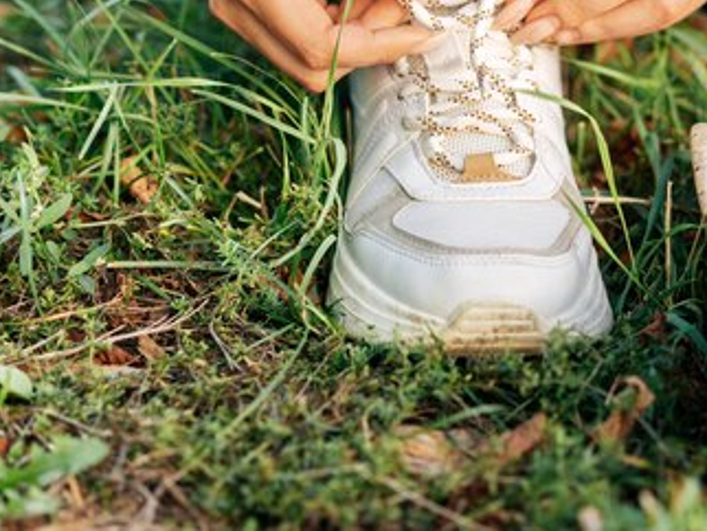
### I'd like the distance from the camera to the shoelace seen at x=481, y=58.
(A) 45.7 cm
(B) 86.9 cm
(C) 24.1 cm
B

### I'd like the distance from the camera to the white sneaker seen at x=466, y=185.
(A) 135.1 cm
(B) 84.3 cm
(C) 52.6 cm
B

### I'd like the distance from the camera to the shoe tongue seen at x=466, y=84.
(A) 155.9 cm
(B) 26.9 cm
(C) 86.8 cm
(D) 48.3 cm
C

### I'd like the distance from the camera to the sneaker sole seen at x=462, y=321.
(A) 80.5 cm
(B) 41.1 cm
A

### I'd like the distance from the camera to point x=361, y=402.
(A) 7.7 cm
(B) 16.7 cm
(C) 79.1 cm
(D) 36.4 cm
C

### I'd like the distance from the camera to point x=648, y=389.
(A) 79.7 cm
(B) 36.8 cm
A

